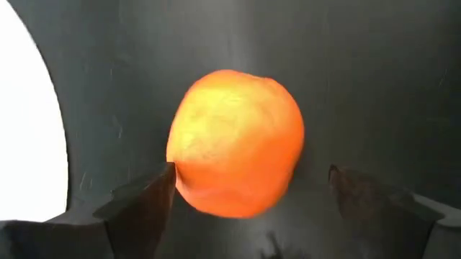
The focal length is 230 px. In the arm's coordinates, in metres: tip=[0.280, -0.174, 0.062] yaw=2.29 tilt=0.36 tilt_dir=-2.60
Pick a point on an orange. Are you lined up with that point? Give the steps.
Orange: at (234, 152)
Where the gripper would land: (254, 172)
Error right in the image ~ -0.011 m
Error up in the image ~ 0.011 m
Image right, in the arm's axes = (cos(yaw), sin(yaw)) = (cos(2.29), sin(2.29)) = (-0.659, 0.752)
Image up, in the arm's axes = (-sin(yaw), cos(yaw)) = (-0.752, -0.659)
Move = error right * image right + error up * image up = -0.011 * (-0.659, 0.752) + 0.011 * (-0.752, -0.659) = (-0.001, -0.016) m
Target = tip + move = (0.280, -0.174) + (-0.001, -0.016) = (0.279, -0.190) m
Distance to move = sqrt((-0.001)**2 + (-0.016)**2) = 0.016 m
Lined up (within 0.02 m)? 0.016 < 0.02, so yes
